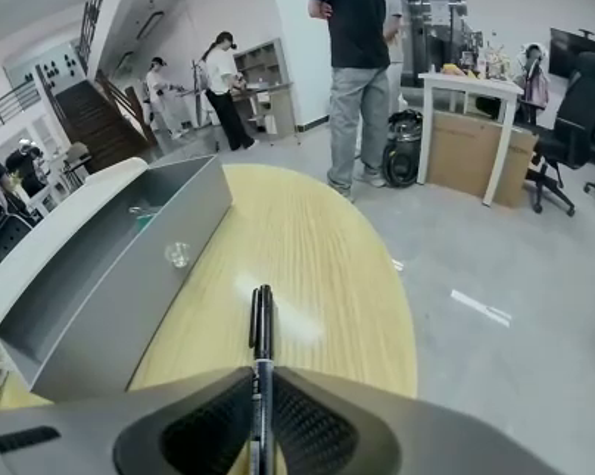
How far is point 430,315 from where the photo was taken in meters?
0.827

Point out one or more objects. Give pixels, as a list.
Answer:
- black pen (261, 318)
- round wooden table (330, 274)

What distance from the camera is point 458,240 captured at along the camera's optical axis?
1.119m

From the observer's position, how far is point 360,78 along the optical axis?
1.092 m

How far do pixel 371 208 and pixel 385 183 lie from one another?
0.319 metres

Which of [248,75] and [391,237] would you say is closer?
[391,237]

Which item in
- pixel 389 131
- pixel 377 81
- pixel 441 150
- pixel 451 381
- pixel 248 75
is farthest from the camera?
pixel 248 75

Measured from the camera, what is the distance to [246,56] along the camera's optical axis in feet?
8.999

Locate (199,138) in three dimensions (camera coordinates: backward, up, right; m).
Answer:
(-3.013, 1.534, -1.435)

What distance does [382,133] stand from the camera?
4.500 feet

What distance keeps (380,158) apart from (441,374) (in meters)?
1.335

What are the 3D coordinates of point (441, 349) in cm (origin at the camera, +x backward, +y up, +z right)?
(-71.2, -40.4, 55.7)

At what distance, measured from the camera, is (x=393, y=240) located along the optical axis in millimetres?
1187

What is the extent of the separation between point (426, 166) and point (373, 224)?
2.249 ft

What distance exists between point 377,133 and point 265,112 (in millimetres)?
2022

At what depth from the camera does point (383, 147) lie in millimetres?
1464

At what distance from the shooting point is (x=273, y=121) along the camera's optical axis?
2849 mm
